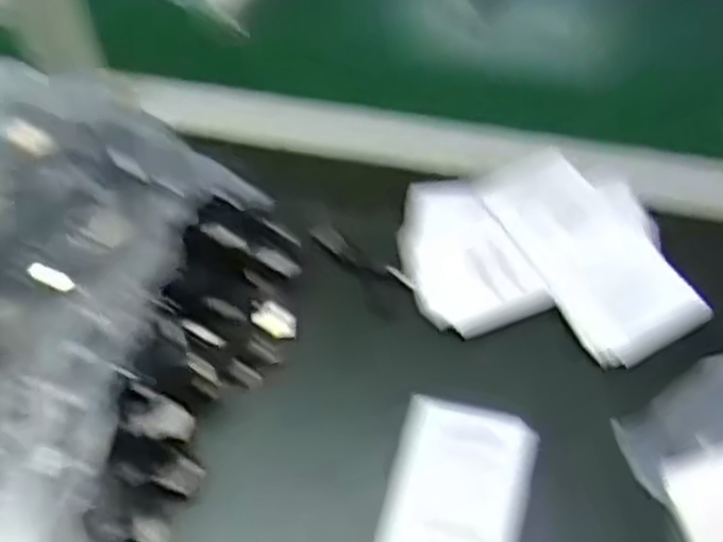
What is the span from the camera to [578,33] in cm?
61.7

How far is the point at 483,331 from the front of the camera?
0.44 metres

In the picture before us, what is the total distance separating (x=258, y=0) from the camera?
0.63m

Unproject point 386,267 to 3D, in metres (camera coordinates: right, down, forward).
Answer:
(0.014, -0.002, 0.469)

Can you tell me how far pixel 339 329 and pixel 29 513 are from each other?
18.6cm

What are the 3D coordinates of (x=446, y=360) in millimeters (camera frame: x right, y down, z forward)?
(45, 48, 449)

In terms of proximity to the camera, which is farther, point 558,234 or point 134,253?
point 558,234

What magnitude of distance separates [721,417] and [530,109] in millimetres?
441

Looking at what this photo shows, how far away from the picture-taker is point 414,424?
0.42 m

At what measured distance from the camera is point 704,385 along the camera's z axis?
244 millimetres

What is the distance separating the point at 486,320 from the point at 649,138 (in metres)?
0.21

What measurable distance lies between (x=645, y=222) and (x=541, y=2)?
0.864 feet

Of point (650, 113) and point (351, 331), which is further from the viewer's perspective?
point (650, 113)

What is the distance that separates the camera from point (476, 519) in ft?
1.30

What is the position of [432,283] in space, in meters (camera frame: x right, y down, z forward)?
(0.039, 0.007, 0.464)

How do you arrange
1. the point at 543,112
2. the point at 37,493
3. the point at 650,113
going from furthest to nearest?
the point at 543,112, the point at 650,113, the point at 37,493

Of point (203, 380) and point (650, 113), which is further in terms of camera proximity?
point (650, 113)

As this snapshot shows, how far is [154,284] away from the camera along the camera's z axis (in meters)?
0.42

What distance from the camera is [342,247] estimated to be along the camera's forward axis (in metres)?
0.48

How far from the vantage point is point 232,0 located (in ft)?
2.07

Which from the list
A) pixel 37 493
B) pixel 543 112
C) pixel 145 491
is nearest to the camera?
pixel 37 493

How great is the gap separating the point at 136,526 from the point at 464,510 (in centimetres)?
15.2

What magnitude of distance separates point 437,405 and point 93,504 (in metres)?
0.17
